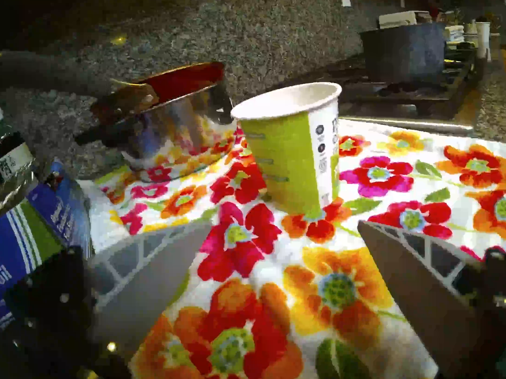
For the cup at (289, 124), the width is 7.0 centimetres.
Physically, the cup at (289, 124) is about 10.7 centimetres in length.
